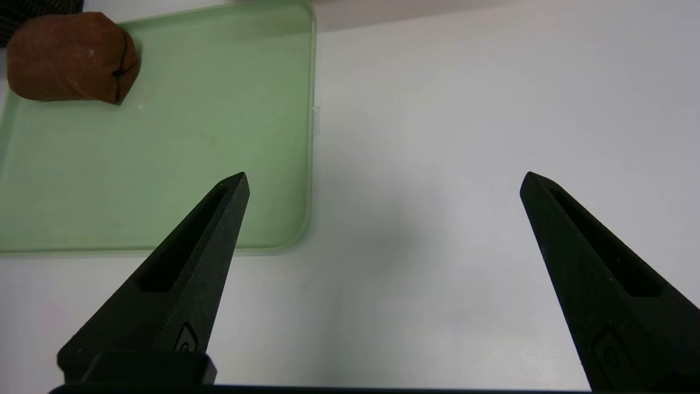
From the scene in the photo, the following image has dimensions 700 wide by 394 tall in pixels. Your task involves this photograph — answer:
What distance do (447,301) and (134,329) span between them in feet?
0.823

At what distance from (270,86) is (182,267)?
308 mm

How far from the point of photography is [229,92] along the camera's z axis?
0.368 meters

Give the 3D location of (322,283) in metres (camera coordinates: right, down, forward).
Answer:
(-0.026, 0.072, 0.303)

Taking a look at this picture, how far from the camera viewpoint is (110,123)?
39.0 centimetres

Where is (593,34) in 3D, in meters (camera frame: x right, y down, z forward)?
(0.211, -0.145, 0.309)

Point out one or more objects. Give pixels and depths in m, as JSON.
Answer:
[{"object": "dark brown rolled towel", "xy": [65, 57], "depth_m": 0.355}]

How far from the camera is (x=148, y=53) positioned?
0.404 metres

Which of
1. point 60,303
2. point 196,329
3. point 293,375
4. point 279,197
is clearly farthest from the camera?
point 60,303

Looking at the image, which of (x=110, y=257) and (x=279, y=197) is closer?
(x=279, y=197)

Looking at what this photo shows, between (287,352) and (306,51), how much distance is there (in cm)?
28.6

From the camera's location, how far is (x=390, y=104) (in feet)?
1.085

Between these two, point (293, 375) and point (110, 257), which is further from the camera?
point (110, 257)

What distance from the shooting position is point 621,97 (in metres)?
0.291

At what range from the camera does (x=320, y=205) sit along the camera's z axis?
1.050 feet

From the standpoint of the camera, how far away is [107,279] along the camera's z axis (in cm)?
34.7

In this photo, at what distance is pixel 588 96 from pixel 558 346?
8.03 inches

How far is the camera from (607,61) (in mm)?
300
